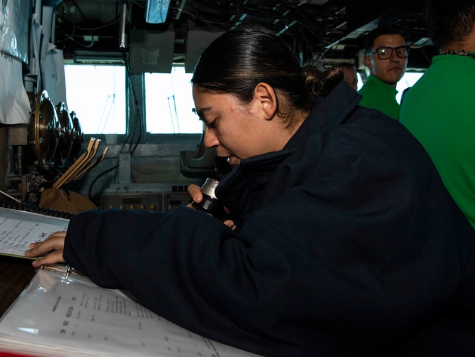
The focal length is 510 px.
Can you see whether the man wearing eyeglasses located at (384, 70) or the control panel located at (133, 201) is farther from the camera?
The control panel is further.
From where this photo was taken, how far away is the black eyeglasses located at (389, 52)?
1.74 metres, roughly.
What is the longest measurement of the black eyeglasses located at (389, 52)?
0.15 metres, roughly.
